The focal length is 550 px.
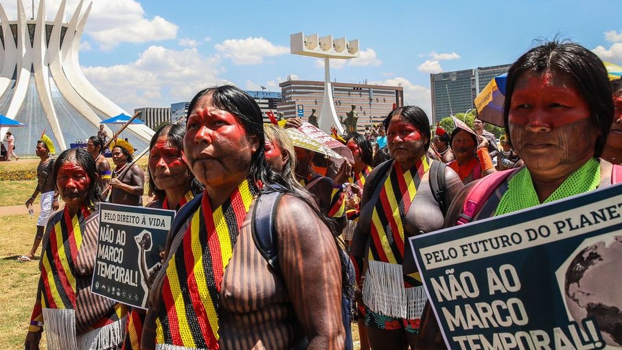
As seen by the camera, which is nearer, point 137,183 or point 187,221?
point 187,221

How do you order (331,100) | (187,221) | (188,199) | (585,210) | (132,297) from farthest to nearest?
(331,100) → (188,199) → (132,297) → (187,221) → (585,210)

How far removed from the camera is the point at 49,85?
47812 mm

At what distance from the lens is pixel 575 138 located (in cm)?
160

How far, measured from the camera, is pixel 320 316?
186 cm

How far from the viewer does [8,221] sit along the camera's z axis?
14.9 metres

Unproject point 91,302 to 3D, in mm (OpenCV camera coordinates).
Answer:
(-1313, 765, 3266)

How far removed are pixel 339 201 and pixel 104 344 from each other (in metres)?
2.64

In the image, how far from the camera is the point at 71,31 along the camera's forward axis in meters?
50.5

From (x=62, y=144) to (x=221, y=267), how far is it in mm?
41705

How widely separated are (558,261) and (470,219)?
0.38 meters

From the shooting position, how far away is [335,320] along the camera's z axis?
1.89m

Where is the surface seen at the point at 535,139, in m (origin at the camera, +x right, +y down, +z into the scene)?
(0.67, -0.11, 1.63)

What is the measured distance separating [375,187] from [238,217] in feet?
7.07

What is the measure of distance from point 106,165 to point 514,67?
7.55 m

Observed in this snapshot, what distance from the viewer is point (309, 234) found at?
6.22 feet

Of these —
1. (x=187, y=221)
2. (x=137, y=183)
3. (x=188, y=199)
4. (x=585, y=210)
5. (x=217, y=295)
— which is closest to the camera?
(x=585, y=210)

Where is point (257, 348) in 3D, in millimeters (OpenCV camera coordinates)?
(-182, 585, 1838)

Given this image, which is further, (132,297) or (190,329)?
(132,297)

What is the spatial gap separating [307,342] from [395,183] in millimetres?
2042

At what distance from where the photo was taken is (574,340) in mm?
1414

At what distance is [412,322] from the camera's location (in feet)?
11.6

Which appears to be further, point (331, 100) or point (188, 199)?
point (331, 100)
